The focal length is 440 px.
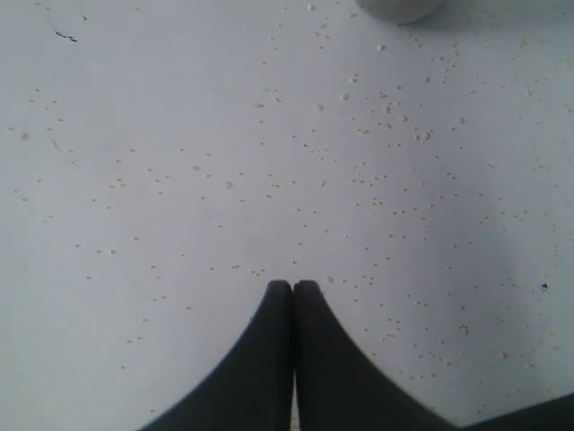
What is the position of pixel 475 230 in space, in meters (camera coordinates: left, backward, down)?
(-0.133, -0.310, 0.024)

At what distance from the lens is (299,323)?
0.092m

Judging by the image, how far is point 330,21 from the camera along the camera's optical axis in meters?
0.309

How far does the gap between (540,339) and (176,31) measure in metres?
0.325

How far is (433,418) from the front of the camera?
62mm

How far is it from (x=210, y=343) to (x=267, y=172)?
0.115m

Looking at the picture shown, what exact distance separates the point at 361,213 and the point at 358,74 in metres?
0.096

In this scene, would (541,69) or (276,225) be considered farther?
(541,69)

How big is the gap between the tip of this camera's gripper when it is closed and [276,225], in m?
0.173

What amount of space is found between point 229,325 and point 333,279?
0.074 metres

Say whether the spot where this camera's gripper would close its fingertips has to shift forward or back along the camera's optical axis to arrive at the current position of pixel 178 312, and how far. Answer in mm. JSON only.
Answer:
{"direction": "forward", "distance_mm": 159}

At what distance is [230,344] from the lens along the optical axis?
0.281m

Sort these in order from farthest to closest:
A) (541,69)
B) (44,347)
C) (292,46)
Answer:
(541,69), (292,46), (44,347)

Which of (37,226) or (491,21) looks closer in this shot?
(37,226)

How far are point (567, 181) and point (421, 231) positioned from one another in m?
0.116

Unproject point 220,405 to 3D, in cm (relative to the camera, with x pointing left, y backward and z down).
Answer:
(1.0, -6.5, 3.0)

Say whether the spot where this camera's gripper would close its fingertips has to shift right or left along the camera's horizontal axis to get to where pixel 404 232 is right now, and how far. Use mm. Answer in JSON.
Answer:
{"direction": "right", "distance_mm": 80}

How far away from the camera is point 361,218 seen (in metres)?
0.300

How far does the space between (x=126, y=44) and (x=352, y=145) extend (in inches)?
6.45

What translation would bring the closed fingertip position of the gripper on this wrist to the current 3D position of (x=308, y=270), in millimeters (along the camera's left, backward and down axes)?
(-13, -172, 18)

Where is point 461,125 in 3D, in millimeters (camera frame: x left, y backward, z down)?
(-125, -315, -50)

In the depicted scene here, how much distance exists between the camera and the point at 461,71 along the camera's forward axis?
0.318 meters

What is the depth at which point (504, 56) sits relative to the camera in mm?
323

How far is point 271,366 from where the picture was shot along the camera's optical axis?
0.250 ft

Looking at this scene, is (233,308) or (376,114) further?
(376,114)

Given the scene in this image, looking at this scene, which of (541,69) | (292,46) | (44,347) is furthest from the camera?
(541,69)

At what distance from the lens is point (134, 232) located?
27.9 cm
